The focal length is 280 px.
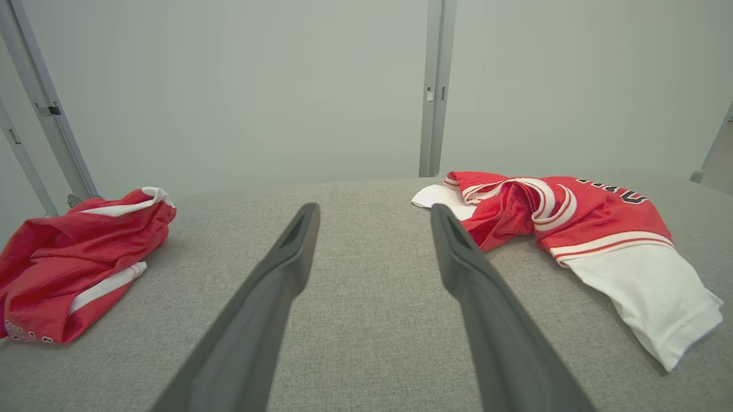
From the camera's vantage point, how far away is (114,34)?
2.133ft

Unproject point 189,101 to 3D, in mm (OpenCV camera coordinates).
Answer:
(-470, -255, 734)

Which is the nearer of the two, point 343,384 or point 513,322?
point 513,322

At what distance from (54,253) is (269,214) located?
0.231m

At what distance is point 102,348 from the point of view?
0.232 metres

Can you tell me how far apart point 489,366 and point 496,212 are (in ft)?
0.934

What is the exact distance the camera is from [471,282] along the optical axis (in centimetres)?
7.4

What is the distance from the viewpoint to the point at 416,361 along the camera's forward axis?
220 mm

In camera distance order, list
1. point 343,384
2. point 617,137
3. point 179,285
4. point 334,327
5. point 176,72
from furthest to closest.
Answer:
1. point 617,137
2. point 176,72
3. point 179,285
4. point 334,327
5. point 343,384

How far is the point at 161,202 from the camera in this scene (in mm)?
302

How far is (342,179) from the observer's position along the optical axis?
860 mm

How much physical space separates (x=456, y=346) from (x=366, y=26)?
0.718 m

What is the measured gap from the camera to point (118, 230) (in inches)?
11.24

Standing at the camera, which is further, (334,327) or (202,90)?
(202,90)

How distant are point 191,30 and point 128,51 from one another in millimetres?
173

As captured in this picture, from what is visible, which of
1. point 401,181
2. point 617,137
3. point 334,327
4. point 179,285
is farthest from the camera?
point 617,137

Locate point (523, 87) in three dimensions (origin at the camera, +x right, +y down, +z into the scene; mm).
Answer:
(448, -311, 784)

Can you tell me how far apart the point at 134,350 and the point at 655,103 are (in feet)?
4.309

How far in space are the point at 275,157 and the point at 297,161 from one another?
0.213 feet

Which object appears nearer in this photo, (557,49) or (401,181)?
(401,181)

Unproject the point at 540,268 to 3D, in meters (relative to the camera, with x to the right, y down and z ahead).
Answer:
(0.188, 0.077, 0.297)

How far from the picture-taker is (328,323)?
0.817 feet

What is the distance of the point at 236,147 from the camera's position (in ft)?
2.610
